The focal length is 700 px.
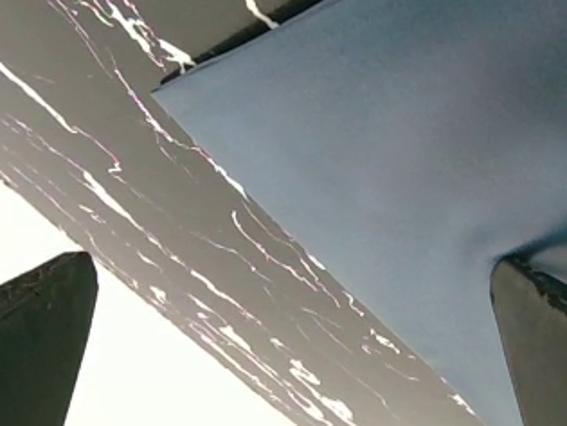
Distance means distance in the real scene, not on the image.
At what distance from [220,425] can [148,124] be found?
0.348 metres

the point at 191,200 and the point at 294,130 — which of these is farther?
the point at 191,200

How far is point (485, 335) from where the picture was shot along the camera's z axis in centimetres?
18.2

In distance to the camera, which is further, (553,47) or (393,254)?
(393,254)

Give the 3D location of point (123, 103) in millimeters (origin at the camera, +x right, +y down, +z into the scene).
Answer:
(-45, -31, 199)

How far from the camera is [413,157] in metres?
0.136

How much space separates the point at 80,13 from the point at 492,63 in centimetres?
10.7

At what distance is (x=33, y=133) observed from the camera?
27.0cm

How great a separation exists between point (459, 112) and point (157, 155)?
120mm

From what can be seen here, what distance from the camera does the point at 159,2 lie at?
0.475 feet

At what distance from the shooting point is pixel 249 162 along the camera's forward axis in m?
0.180

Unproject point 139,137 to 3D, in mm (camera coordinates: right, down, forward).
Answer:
(-43, -23, 212)

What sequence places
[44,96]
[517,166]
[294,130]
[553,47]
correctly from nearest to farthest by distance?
[553,47]
[517,166]
[294,130]
[44,96]

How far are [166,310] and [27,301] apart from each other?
284mm

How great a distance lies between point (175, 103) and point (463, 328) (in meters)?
0.096

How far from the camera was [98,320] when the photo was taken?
0.453m

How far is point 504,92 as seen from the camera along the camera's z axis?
10.8 cm

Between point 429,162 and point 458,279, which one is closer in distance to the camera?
point 429,162

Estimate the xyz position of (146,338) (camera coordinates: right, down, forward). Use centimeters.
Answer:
(-9.0, 8.3, 47.1)

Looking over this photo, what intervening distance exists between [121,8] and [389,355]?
14.9 cm

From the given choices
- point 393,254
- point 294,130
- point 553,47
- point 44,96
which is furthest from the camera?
point 44,96

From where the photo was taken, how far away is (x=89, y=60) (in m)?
0.188

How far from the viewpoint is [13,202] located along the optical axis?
386 mm
